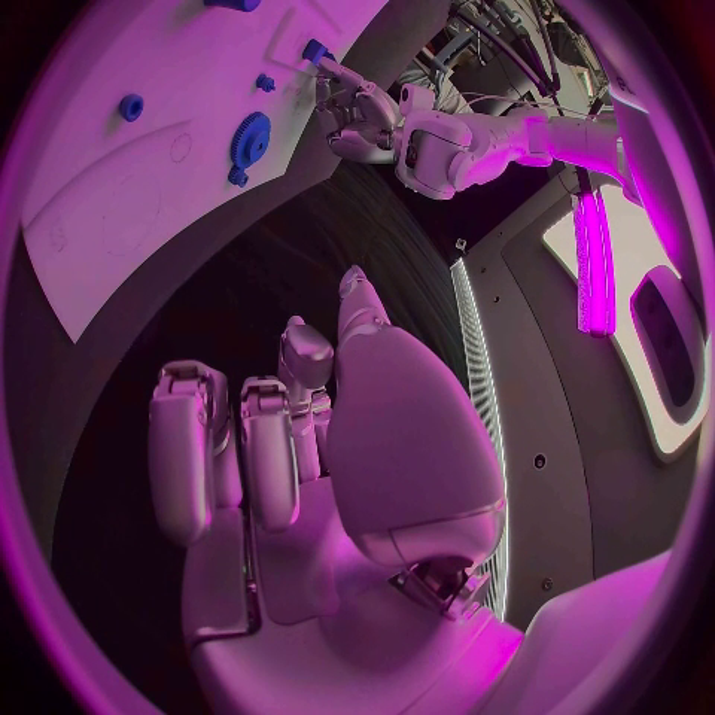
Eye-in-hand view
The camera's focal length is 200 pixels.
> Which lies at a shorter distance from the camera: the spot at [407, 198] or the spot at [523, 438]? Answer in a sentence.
That's the spot at [523, 438].
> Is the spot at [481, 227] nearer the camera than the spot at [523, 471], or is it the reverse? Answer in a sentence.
The closer one is the spot at [523, 471].
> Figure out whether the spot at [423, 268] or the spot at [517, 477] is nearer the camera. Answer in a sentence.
The spot at [517, 477] is the nearer one.
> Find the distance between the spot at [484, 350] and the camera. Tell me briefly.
Somewhere near 1.73 m.
